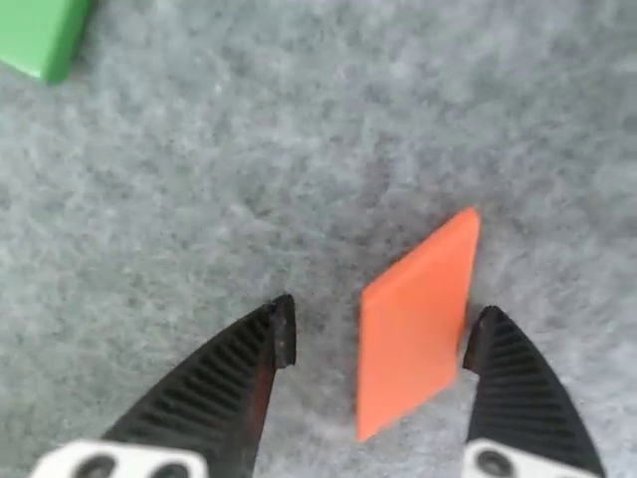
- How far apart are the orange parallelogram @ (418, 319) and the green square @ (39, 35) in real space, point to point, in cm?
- 9.8 cm
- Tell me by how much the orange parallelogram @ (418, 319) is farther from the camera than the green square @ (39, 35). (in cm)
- 3.1 cm
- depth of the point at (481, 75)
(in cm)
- 9.7 cm
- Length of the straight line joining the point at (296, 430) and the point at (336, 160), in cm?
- 8.1 cm
